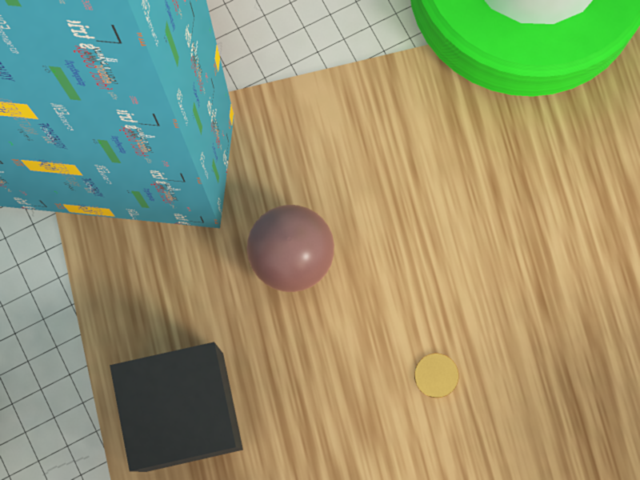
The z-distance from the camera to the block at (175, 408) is 47.4 centimetres.
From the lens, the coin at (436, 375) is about 52.0 centimetres away.
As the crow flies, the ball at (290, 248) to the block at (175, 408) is 8.5 centimetres.
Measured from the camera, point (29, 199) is 51.7 centimetres away.
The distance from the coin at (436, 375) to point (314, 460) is 6.8 centimetres.
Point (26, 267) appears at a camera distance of 53.4 centimetres.
